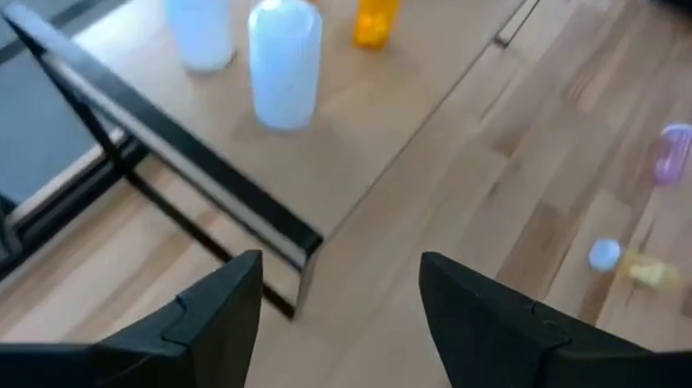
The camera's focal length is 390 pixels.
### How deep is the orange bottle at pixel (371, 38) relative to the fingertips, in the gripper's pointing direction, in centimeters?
15.8 centimeters.

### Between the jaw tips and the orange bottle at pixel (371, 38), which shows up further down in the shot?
The jaw tips.

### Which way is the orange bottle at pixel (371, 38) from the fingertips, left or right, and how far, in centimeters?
2.5 centimeters right.

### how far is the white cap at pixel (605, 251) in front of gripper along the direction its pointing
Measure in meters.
0.209 meters.

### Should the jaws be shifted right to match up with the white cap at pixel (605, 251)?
Yep.

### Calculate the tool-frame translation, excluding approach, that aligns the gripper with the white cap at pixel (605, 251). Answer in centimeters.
25.0 centimeters right / 10.1 centimeters down.

